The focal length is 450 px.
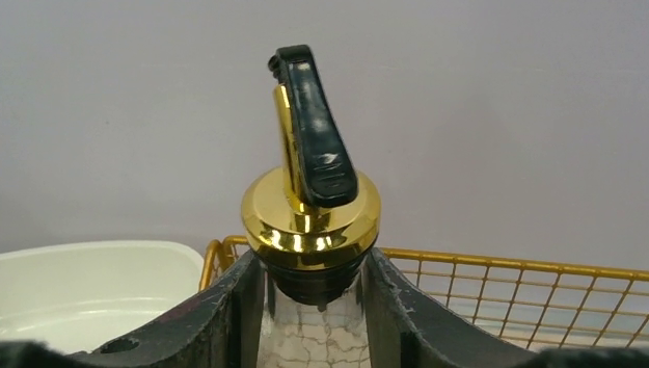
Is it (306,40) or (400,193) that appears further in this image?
(400,193)

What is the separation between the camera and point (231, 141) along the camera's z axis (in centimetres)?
37.3

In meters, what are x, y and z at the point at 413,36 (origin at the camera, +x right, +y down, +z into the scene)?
(0.060, -0.098, 0.302)

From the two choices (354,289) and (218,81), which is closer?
(354,289)

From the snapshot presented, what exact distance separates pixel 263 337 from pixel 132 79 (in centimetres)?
28.6

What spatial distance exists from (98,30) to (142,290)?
9.29 inches

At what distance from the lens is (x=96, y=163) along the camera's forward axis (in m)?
0.408

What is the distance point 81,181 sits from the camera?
424 mm

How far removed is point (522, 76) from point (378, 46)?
10.1cm

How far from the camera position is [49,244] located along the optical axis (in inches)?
19.21

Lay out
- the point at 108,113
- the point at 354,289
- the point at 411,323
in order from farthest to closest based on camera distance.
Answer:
the point at 108,113 > the point at 354,289 > the point at 411,323

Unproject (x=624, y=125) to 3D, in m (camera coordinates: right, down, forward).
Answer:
(0.215, -0.042, 0.319)

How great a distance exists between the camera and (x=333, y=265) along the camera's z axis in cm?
10.9

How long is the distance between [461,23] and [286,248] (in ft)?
0.795

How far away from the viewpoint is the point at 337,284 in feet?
0.384

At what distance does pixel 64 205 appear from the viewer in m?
0.447

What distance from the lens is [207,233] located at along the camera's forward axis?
444mm
